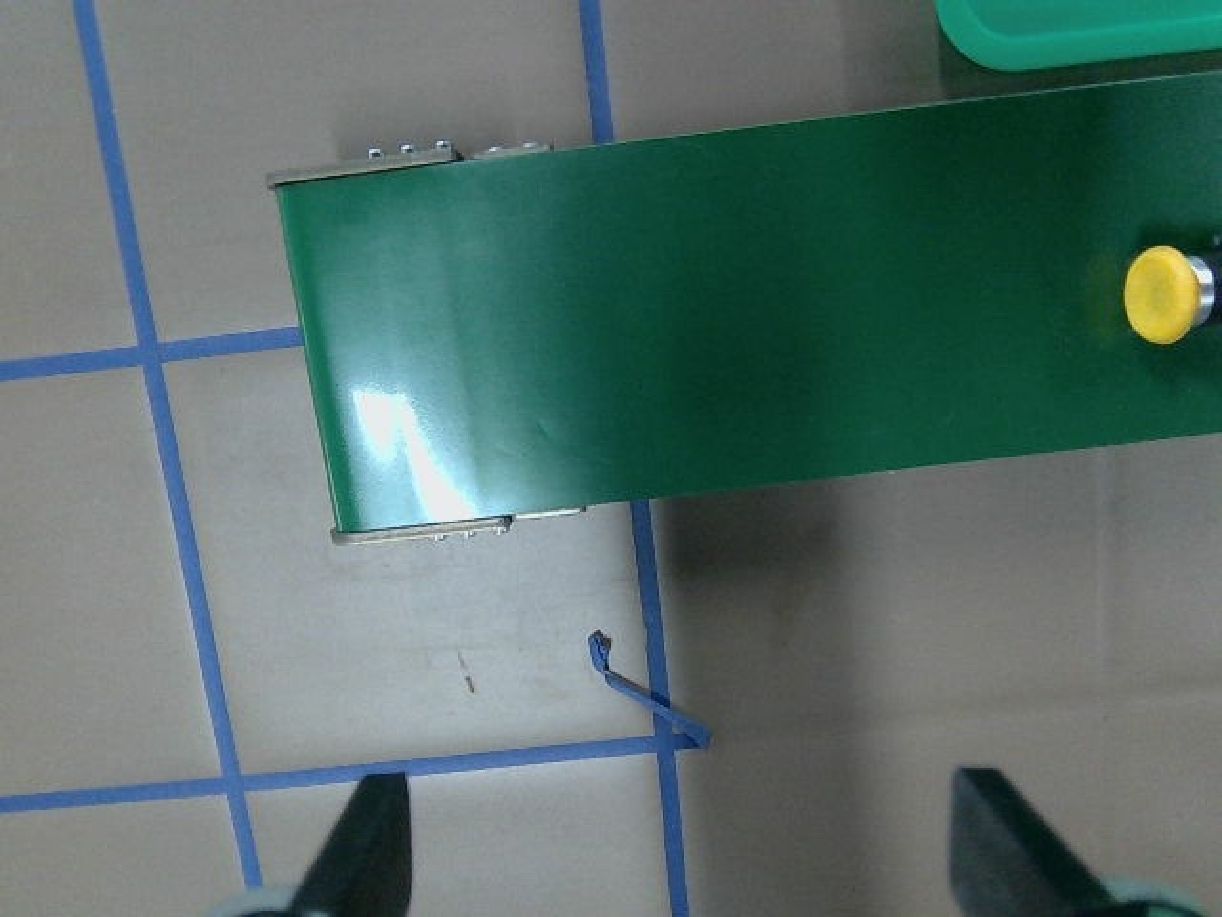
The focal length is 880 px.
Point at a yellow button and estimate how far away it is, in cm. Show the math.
Pixel: (1159, 285)
Endpoints: (1162, 247), (1162, 342)
Apparent span = 342 - 247 = 95 px
Actual span ~ 3.8 cm
Depth = focal length * actual span / apparent span = 880 * 3.8 / 95 = 35.2 cm
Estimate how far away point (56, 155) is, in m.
0.43
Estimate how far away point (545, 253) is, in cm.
36.7
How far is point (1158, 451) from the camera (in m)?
0.45
